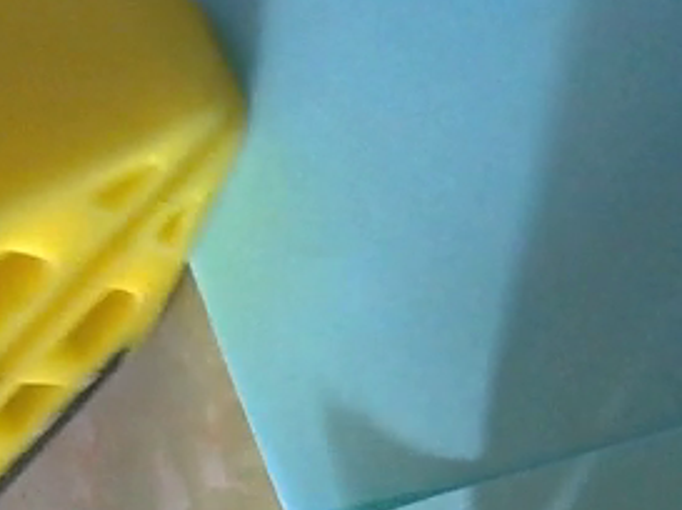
[request] Depth to point (x=630, y=88), please.
[reply] It's about 2.6 inches away.
[request] Point (x=278, y=256) is how far from the camera?
[reply] Roughly 3.9 inches from the viewpoint.
[request] Range to point (x=480, y=76)?
[reply] Point (x=480, y=76) sits about 3.0 inches away.
